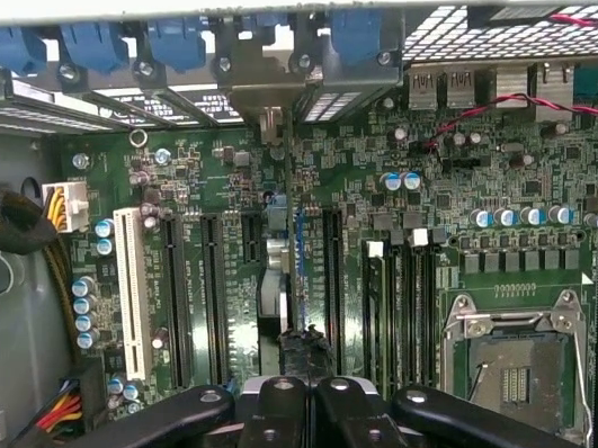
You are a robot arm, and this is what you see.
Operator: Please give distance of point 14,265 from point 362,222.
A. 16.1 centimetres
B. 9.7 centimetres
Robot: A
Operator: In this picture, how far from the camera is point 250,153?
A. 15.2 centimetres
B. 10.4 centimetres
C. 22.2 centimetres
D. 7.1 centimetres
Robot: C
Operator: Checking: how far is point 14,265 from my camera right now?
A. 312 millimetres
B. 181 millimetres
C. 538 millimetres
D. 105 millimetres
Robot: B
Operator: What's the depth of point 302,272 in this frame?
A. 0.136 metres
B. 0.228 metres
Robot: B
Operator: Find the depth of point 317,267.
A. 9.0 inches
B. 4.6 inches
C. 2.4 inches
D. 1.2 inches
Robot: A
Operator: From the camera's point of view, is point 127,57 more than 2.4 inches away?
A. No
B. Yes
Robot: B
